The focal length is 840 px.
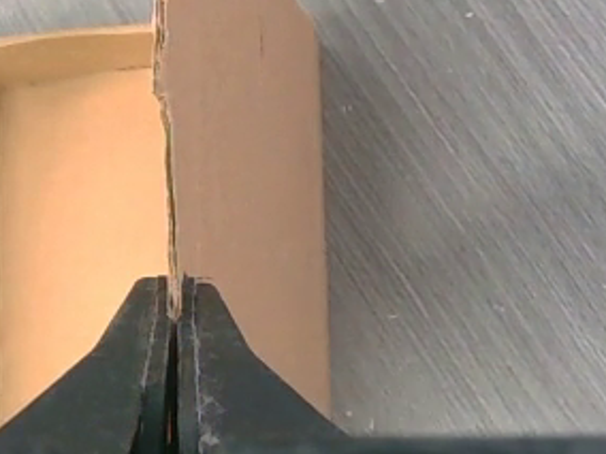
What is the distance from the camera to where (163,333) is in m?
0.113

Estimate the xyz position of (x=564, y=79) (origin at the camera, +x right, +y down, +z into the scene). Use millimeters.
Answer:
(118, -68, 401)

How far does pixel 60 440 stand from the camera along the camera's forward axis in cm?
7.7

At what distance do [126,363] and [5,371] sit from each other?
363mm

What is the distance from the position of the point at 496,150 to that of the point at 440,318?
0.083 metres

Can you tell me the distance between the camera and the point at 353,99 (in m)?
0.417

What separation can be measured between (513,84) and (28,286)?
0.262 meters

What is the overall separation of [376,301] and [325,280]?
2.7 cm

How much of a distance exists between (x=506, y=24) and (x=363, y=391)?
0.186 metres

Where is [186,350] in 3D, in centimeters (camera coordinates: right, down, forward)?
(-1.5, 1.6, 10.6)

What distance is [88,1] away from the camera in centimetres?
43.9

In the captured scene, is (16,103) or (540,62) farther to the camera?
(16,103)

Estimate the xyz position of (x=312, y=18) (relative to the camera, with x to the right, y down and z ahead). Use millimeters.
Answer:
(4, -105, 420)

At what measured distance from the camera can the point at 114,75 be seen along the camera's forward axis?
42.6 cm

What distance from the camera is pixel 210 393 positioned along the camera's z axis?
0.301ft

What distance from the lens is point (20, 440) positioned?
0.077m

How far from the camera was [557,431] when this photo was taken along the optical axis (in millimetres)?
400

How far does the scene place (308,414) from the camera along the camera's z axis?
85 millimetres

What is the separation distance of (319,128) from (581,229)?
0.127 m
